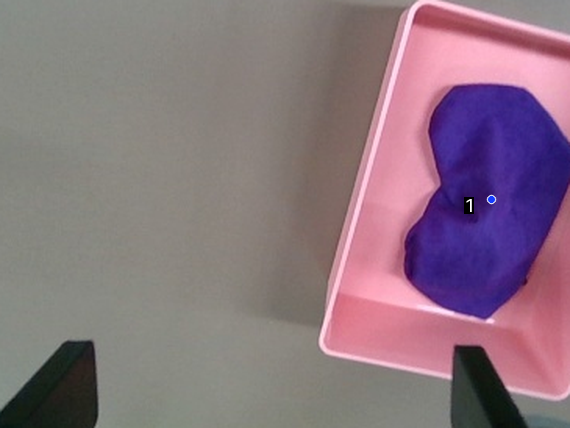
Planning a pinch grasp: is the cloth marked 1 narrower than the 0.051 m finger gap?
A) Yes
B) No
B

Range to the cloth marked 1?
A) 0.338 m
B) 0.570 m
B

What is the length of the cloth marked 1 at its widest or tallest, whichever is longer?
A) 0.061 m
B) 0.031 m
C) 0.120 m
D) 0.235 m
D

